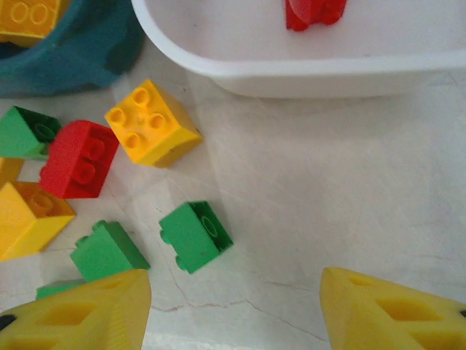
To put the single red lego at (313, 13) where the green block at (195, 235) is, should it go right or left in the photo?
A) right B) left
B
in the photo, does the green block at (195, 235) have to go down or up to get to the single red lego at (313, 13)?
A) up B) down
A
